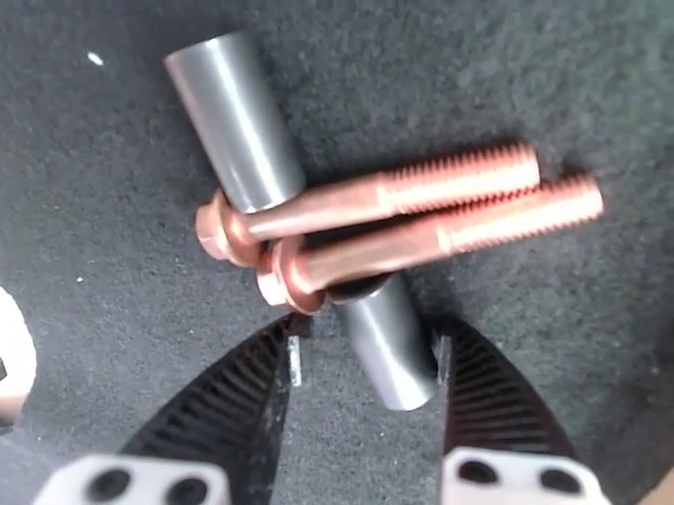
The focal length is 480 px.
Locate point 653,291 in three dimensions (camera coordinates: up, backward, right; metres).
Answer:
(-0.012, -0.119, 0.079)

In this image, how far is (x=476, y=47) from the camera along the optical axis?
10.1 cm

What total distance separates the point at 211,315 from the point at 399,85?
0.330 ft

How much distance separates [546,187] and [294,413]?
121 mm

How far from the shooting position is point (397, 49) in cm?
10.5

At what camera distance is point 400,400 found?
0.140 m

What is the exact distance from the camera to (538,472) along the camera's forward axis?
77mm

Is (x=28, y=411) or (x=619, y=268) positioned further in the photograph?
(x=28, y=411)

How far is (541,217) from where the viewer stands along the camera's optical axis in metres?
0.110

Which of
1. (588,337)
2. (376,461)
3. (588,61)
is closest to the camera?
(588,61)

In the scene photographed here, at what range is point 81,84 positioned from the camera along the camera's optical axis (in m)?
0.132

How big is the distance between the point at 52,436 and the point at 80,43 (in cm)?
20.4

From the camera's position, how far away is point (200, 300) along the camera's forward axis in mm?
163

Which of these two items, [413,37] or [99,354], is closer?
[413,37]

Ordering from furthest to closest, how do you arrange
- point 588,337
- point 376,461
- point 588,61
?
point 376,461, point 588,337, point 588,61

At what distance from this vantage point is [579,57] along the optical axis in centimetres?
9.7

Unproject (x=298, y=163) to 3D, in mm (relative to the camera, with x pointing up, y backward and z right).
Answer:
(21, -122, -9)

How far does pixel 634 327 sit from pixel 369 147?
83mm

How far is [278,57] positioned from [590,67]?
6.7 centimetres

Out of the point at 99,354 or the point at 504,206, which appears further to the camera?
the point at 99,354

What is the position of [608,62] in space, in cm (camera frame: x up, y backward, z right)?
(3.7, -9.7, 5.5)

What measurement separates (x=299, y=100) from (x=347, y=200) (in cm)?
2.7

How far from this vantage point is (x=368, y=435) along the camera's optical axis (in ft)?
0.575
